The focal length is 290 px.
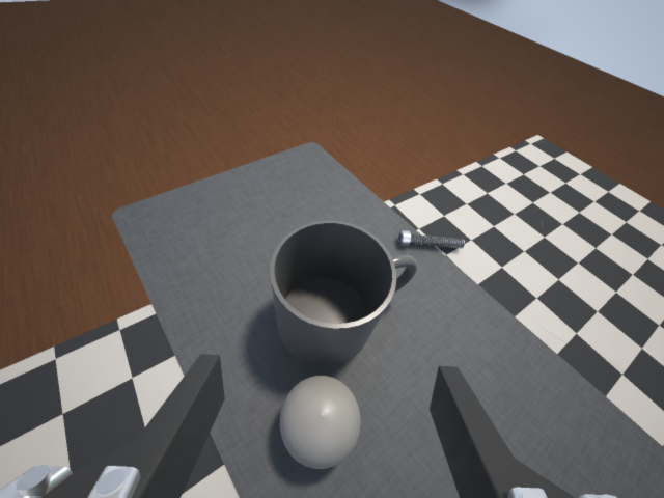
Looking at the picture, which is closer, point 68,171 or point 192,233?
point 192,233

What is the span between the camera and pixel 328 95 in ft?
7.26

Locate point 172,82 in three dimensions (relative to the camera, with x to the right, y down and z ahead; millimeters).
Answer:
(-1167, -1220, 2103)

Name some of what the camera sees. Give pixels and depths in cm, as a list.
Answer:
- mug (332,289): 29.4 cm
- bolt (429,241): 33.6 cm
- ball (320,421): 17.9 cm

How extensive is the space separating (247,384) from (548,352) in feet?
0.94

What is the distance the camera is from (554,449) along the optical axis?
0.761ft

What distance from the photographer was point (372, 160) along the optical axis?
70.01 inches

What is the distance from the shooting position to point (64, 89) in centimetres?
190.8

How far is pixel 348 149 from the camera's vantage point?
181.8 cm

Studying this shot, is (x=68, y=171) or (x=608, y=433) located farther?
(x=68, y=171)

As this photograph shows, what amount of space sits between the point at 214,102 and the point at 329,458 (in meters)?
2.30

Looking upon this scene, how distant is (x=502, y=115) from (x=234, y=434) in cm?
281.0

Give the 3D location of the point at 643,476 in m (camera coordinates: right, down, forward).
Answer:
(0.246, 0.180, 0.227)

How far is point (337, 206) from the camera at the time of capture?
372 millimetres

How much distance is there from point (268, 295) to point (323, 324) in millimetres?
122

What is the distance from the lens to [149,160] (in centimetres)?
157.8

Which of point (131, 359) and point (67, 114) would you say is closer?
point (131, 359)

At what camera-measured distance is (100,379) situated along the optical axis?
0.758 ft
